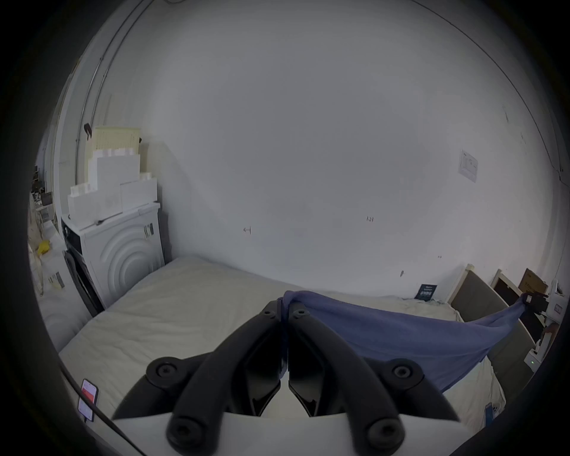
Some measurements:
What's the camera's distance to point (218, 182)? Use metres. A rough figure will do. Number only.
0.89
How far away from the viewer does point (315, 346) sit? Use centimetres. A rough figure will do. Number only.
6
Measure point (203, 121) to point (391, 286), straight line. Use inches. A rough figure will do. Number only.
61
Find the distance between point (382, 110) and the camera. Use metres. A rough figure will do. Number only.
0.63
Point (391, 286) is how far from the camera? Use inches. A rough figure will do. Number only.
36
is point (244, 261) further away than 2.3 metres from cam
Nope
